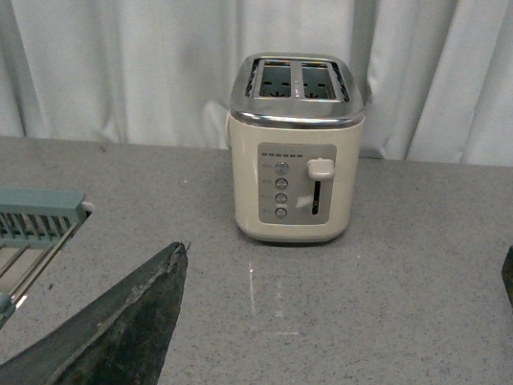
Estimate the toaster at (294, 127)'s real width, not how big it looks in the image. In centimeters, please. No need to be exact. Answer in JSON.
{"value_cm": 14}
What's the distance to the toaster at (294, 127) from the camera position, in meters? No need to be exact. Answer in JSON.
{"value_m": 0.39}
